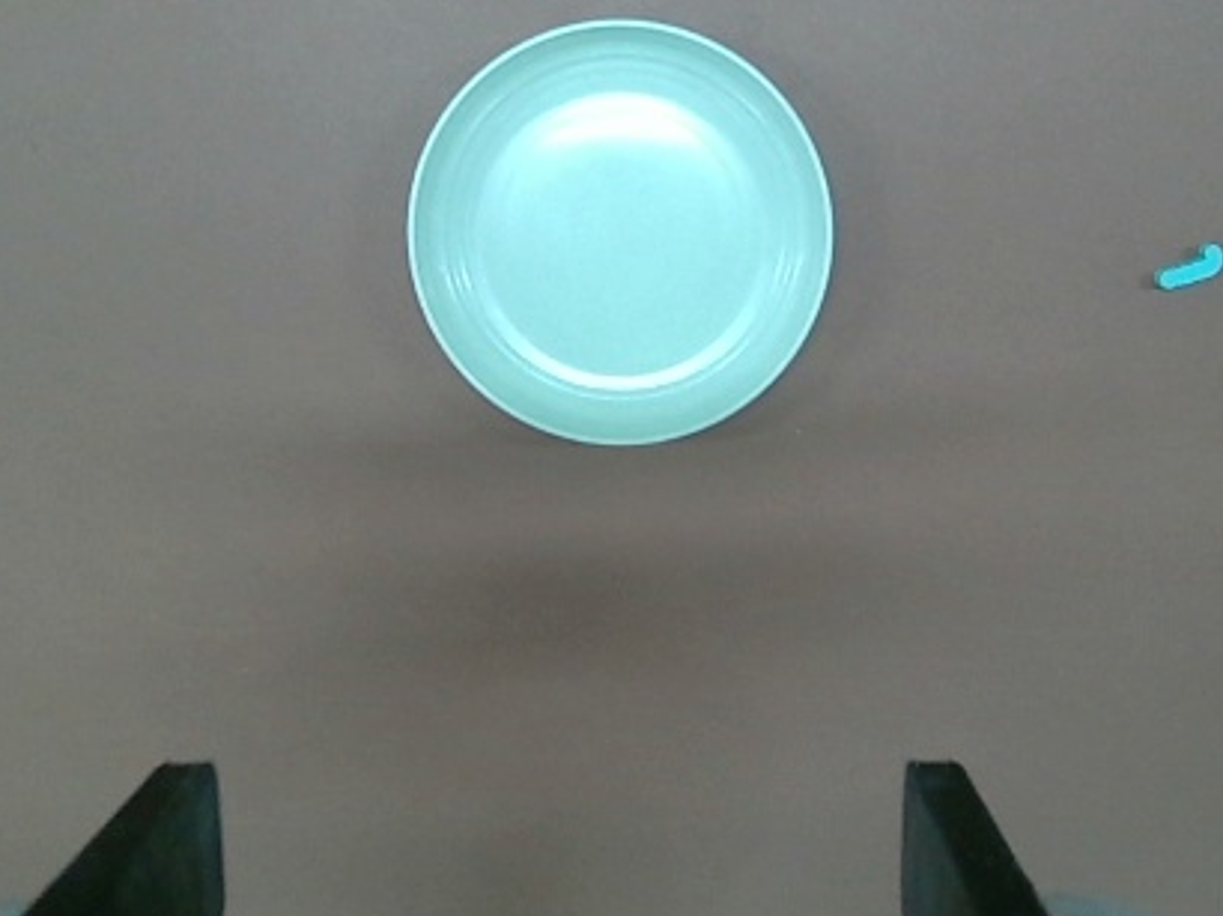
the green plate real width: 7.7 inches.
